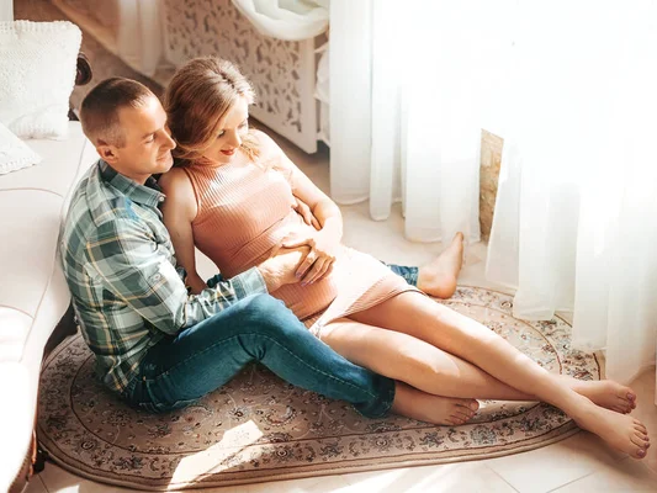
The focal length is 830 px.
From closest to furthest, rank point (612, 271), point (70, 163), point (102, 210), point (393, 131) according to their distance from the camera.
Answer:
point (102, 210) → point (612, 271) → point (70, 163) → point (393, 131)

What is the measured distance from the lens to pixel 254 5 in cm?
325

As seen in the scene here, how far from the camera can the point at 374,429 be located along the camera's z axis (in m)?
2.01

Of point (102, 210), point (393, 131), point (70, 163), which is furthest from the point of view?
point (393, 131)

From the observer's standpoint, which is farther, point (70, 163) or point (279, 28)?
point (279, 28)

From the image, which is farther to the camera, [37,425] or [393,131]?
[393,131]

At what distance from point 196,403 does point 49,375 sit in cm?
43

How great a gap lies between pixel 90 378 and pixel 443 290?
1.04 meters

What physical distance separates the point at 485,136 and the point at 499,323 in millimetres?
683

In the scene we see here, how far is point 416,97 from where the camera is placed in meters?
2.71

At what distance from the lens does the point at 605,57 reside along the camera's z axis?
81.4 inches

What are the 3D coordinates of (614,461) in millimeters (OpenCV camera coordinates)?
(653, 491, 1898)

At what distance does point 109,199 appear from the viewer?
1.78 m

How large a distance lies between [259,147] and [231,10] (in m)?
1.81

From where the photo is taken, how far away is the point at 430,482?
1.87m

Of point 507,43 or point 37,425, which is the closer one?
point 37,425

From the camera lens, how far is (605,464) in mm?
1892

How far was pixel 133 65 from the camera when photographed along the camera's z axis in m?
4.26

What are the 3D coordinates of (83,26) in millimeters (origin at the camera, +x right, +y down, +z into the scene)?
(-1298, -1165, 4429)

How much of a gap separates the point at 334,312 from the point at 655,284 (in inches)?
32.0

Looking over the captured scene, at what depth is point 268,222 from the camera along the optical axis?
6.77ft

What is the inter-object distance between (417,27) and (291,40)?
64 centimetres

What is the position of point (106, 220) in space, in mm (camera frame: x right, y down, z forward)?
(-467, -56, 1759)
